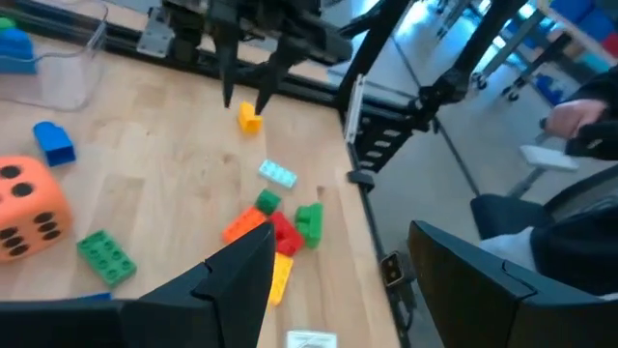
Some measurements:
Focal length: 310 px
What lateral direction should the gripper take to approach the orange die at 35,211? left
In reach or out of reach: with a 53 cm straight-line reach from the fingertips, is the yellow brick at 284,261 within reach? yes
